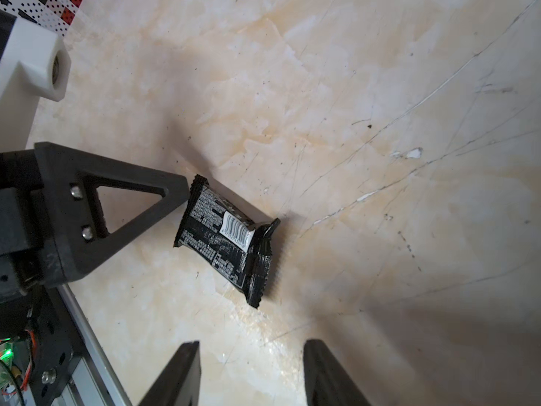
Distance from the claw tips to the black cookie packet seen at x=217, y=231 is estimated at 8.5 cm.
